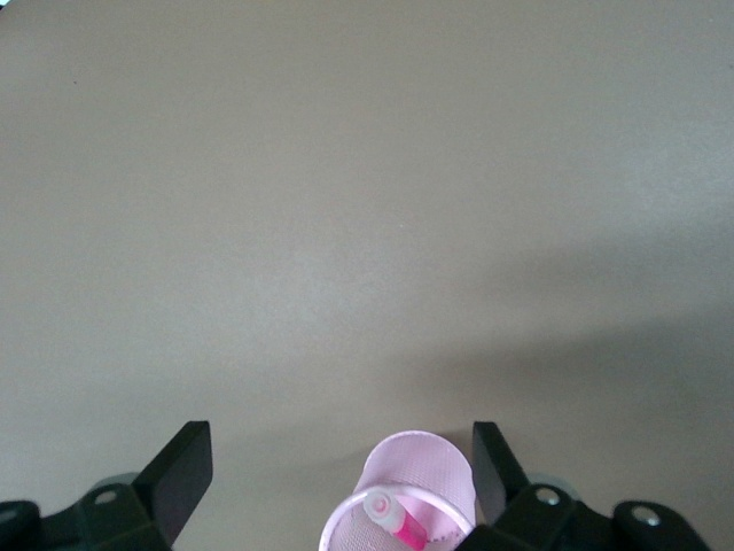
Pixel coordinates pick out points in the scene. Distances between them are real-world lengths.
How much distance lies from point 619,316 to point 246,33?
1.145ft

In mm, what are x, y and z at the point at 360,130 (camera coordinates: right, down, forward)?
(-7, -112, 331)

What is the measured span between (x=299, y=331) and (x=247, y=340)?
4.5 centimetres

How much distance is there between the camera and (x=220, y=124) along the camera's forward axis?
1.163 ft

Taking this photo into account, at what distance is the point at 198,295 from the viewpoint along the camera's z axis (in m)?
0.36

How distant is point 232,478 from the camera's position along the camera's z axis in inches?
14.15

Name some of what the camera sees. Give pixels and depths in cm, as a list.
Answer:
- pink marker (396,522): 25.2 cm
- pink cup (418,465): 27.8 cm

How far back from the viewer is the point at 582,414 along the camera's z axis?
30.4 centimetres

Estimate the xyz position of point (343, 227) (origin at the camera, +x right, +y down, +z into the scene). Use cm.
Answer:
(-2.0, -4.0, 33.6)

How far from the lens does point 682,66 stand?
0.942ft

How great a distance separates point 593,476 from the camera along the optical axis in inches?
11.96

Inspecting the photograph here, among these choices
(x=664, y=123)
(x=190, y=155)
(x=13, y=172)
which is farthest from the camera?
(x=13, y=172)

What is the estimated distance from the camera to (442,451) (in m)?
0.31

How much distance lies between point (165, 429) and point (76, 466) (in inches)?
3.87

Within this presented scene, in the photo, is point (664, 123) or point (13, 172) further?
point (13, 172)

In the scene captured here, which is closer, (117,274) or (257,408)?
(257,408)

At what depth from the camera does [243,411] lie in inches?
14.02

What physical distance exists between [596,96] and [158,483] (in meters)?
0.33
